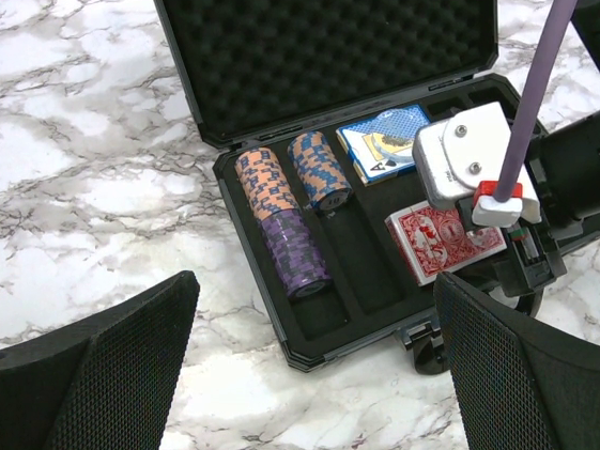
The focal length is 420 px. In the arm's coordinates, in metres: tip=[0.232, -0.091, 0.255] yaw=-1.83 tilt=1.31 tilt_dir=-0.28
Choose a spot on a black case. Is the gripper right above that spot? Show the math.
Black case: at (286, 51)
Spot straight below the gripper: (301, 357)
Offset right in the image ≈ -0.025 m
Offset up in the image ≈ 0.276 m
Image right, in the arm's axes = (cos(yaw), sin(yaw)) = (cos(-1.83), sin(-1.83)) = (-0.256, -0.967)
Image up, in the arm's axes = (-sin(yaw), cos(yaw)) = (0.967, -0.256)
Move = offset right × image right + offset up × image up = -0.025 × (-0.256, -0.967) + 0.276 × (0.967, -0.256) = (0.273, -0.046) m
New position = tip + move = (0.232, -0.091) + (0.273, -0.046) = (0.505, -0.137) m
Distance to move = √(0.273² + (-0.046)²) = 0.277 m
Lined up (within 0.02 m)? 0.277 ≥ 0.02, so no
